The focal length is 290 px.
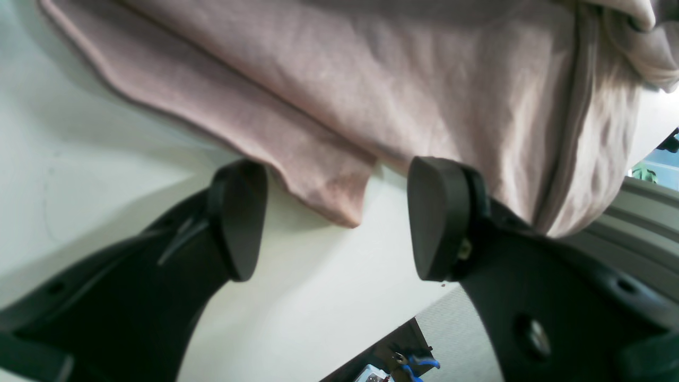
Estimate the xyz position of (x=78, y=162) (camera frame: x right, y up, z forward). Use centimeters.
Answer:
(-9.1, 1.1, 9.7)

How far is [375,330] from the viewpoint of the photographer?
0.518 feet

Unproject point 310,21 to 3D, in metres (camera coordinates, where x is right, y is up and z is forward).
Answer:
(-0.012, 0.062, 0.103)

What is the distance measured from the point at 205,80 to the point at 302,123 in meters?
0.037

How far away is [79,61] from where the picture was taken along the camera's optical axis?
0.290 feet

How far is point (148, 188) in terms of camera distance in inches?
4.13

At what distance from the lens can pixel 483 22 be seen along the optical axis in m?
0.126

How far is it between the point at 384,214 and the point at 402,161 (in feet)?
0.088

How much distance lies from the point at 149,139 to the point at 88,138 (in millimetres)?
18

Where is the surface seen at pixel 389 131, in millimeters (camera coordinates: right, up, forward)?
(19, 27, 123)

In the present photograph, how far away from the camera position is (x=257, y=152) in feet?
0.356

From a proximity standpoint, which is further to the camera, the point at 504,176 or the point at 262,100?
the point at 504,176

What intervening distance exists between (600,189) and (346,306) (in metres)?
0.159

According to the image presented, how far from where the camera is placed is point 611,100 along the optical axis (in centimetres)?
15.4

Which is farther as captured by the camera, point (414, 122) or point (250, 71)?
point (414, 122)

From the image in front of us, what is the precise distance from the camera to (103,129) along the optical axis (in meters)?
0.096

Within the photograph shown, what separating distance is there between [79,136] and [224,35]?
5.9 cm

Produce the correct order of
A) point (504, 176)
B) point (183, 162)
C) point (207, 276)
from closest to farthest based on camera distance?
point (207, 276)
point (183, 162)
point (504, 176)

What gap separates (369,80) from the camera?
0.380ft

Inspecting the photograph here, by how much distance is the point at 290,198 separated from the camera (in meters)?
0.122

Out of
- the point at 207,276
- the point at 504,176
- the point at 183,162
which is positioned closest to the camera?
the point at 207,276

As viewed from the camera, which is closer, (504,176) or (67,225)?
(67,225)
